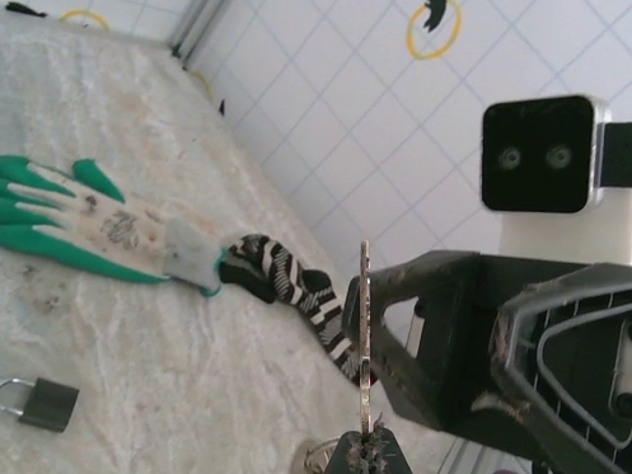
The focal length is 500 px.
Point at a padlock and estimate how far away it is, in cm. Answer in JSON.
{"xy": [47, 409], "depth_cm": 33.3}
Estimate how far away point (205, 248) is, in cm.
52.1
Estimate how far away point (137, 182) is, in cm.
53.7
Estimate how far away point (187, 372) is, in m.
0.438
